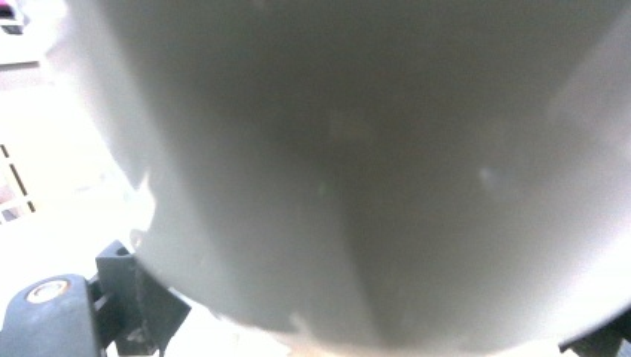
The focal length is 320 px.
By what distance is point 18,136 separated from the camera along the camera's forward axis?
3.903ft

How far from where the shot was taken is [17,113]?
46.15 inches

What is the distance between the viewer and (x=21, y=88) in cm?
116.7

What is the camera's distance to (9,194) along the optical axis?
121.1cm
